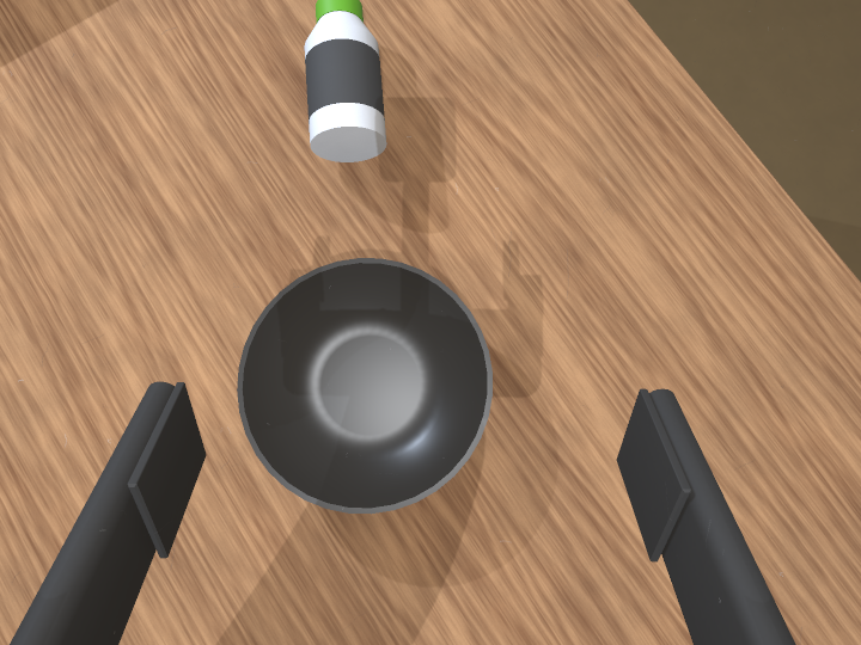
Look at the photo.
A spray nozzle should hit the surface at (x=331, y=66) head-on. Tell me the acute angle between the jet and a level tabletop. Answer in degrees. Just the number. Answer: 79
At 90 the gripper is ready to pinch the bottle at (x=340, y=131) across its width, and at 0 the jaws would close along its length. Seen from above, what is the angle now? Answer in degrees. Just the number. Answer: 84
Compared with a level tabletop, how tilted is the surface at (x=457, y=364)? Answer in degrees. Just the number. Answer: 42
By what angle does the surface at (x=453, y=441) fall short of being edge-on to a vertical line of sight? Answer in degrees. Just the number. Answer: 40
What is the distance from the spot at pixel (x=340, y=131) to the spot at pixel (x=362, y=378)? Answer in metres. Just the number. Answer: 0.146
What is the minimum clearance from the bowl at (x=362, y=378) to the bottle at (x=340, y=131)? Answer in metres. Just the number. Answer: 0.075
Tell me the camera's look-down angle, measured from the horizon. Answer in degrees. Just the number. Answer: 80
